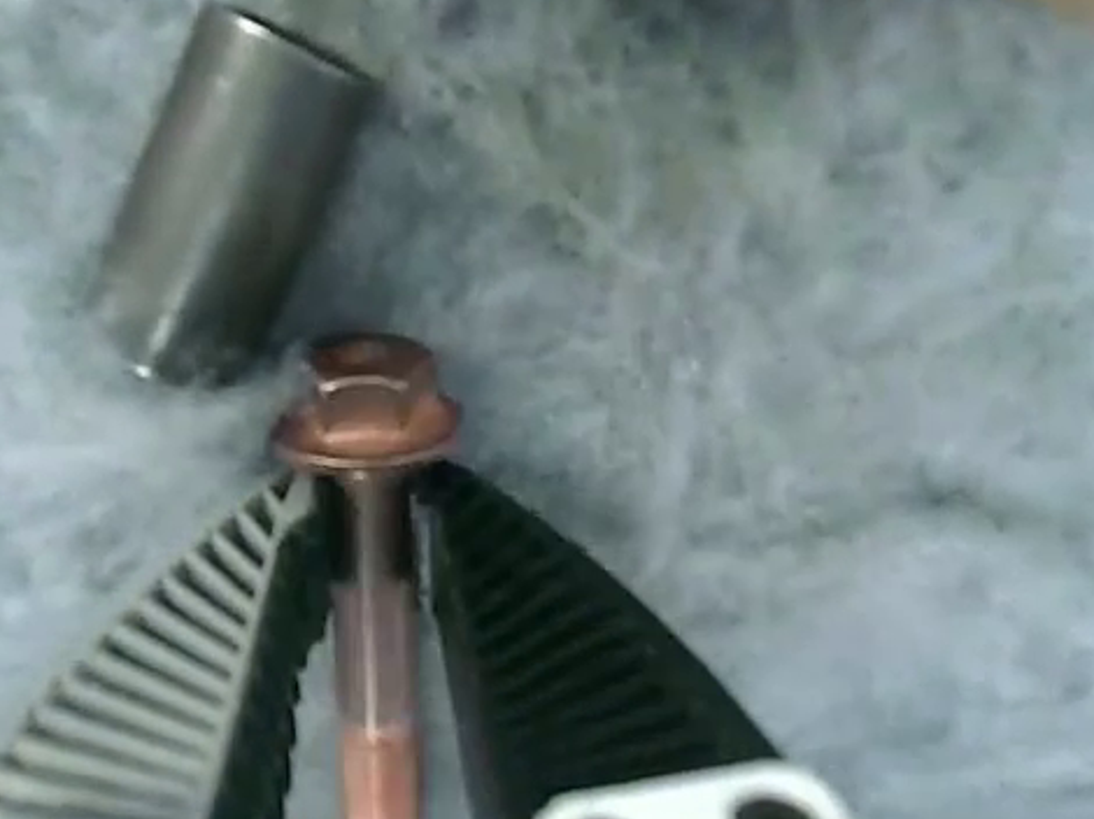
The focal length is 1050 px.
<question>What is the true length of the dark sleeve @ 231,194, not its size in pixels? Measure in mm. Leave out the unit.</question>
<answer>36</answer>
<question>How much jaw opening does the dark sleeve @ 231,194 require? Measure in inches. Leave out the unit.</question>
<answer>0.7</answer>
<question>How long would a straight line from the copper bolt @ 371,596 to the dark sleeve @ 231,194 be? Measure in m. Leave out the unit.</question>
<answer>0.046</answer>
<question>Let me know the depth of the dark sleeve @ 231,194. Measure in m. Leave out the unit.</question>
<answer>0.096</answer>
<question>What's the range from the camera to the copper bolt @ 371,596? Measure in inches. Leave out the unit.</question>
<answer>4.5</answer>
